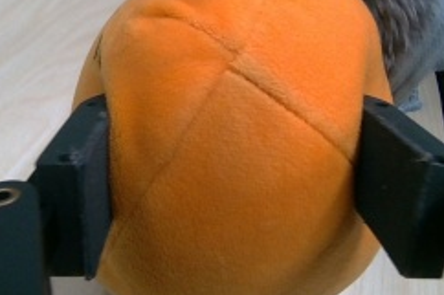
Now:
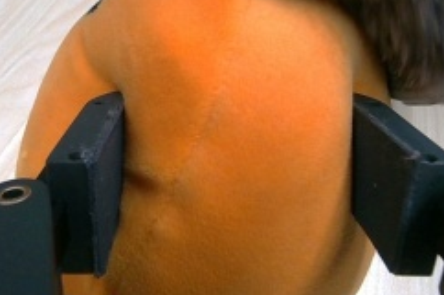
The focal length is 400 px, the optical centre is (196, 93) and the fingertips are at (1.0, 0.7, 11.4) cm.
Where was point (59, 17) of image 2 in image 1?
[80, 37]
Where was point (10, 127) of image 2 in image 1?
[29, 134]
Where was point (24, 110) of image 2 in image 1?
[43, 120]
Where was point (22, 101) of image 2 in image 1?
[41, 112]
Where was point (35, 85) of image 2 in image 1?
[55, 98]
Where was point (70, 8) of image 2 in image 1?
[91, 30]
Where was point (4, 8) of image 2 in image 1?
[27, 22]
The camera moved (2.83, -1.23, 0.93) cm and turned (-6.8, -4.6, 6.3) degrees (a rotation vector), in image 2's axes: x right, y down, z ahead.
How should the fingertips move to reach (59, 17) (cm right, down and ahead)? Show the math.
Match in image 1: (80, 37)
Lens distortion: small
Without the rotation = (80, 37) rotated by (6.8, 4.6, -6.3) degrees = (104, 1)
Shift in x = 104 - 59 = 45 px
Pixels from centre = 104 - 196 = -92 px
Depth = (focal length · move right - pixels from centre · move ahead) / shift = (400 · 2.83 - (-92) · 0.93) / 45 = (1132 - (-85.56)) / 45 = 1217.56 / 45 = 27.1 cm
Right of the camera = (x - centre x) · depth / focal length = (59 - 196) · 27.1 / 400 = -9.3 cm
Down from the camera = (y - centre y) · depth / focal length = (17 - 93) · 27.1 / 400 = -5.1 cm
From the fingertips = (right, down, depth) - fingertips = (-9.3, -5.1, 27.1) - (1.0, 0.7, 11.4) = (-10.3, -5.8, 15.7) cm
Between the fingers? no
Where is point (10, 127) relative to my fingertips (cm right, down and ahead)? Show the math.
Match in image 1: (29, 134)
Lens distortion: small
Without the rotation = (29, 134) rotated by (6.8, 4.6, -6.3) degrees = (69, 102)
Shift in x = 69 - 10 = 59 px
Pixels from centre = 69 - 196 = -127 px
Depth = (focal length · move right - pixels from centre · move ahead) / shift = (400 · 2.83 - (-127) · 0.93) / 59 = (1132 - (-118.11)) / 59 = 1250.11 / 59 = 21.2 cm
Right of the camera = (x - centre x) · depth / focal length = (10 - 196) · 21.2 / 400 = -9.9 cm
Down from the camera = (y - centre y) · depth / focal length = (127 - 93) · 21.2 / 400 = 1.8 cm
From the fingertips = (right, down, depth) - fingertips = (-9.9, 1.8, 21.2) - (1.0, 0.7, 11.4) = (-10.9, 1.1, 9.8) cm
Between the fingers? no
